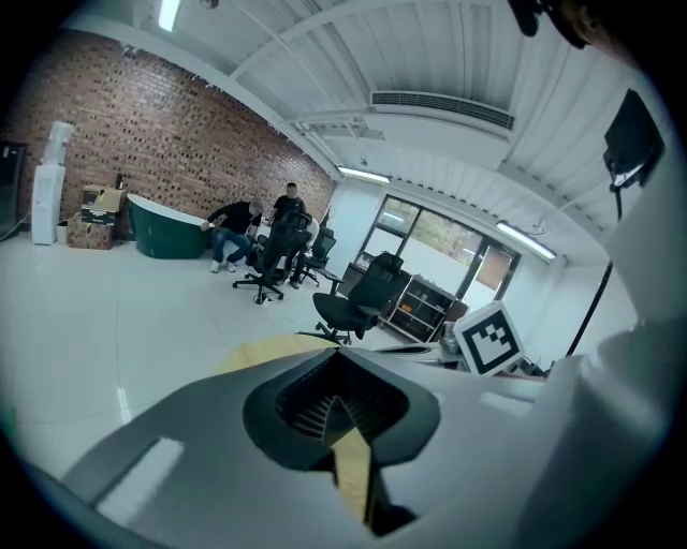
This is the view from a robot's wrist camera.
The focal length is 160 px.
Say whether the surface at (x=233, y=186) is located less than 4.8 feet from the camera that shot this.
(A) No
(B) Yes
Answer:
A
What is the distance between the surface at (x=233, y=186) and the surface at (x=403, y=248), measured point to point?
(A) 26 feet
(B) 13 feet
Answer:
B
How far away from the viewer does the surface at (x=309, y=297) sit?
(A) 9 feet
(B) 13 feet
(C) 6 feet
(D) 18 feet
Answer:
A
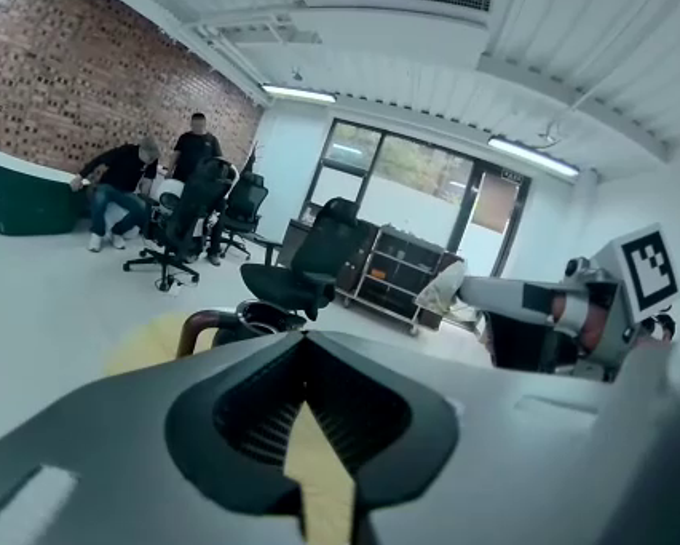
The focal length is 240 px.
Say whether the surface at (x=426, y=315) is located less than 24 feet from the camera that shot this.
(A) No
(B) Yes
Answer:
B
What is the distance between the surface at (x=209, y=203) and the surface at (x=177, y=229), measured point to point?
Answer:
1 foot
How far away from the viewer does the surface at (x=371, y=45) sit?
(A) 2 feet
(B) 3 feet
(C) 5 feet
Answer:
C
